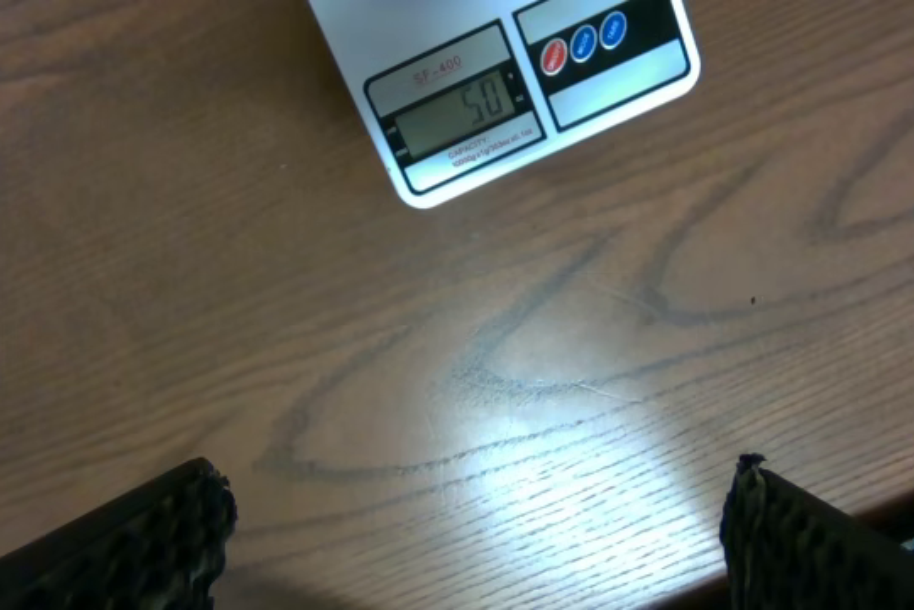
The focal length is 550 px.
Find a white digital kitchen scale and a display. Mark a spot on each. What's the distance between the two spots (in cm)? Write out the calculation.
White digital kitchen scale: at (488, 78), depth ≈ 24.6 cm
Display: at (473, 107), depth ≈ 24.9 cm
Offset in the image plane ≈ 1.4 cm
Depth offset = 24.9 − 24.6 = 0.3 cm
Total distance = √(offset in the image plane² + depth offset²) = √(1.4² + 0.3²) = 1.4 cm
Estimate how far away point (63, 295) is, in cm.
27.7
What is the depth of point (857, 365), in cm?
28.5
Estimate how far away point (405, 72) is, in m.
0.243
